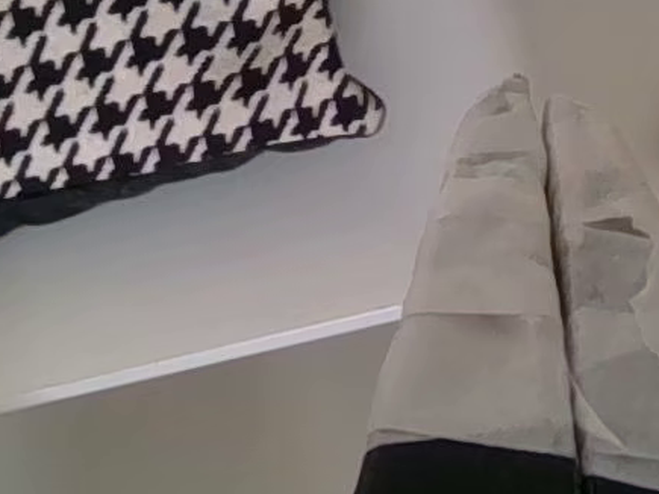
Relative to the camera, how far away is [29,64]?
1.302 ft

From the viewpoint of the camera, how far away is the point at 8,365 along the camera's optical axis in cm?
45.5

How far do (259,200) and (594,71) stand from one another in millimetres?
165

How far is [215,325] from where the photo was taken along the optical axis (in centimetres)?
43.7

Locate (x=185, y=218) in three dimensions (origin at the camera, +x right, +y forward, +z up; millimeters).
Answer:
(-64, 456, 14)

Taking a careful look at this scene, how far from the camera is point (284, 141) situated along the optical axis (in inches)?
16.20

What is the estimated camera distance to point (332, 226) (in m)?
0.439

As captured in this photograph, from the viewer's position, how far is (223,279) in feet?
1.454

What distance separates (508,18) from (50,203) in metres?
0.224

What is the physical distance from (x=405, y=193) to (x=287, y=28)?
91 millimetres

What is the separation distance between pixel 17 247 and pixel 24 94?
0.096 metres

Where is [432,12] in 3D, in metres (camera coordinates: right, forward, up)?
(0.051, 0.469, 0.115)

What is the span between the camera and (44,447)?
98.4 centimetres

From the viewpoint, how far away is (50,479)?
0.971m

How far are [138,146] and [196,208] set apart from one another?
0.056 metres

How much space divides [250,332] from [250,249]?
0.038 metres

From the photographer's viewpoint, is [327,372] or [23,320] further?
[327,372]

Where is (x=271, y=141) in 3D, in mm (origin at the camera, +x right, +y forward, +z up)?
(-23, 410, 44)

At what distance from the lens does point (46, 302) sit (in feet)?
1.507
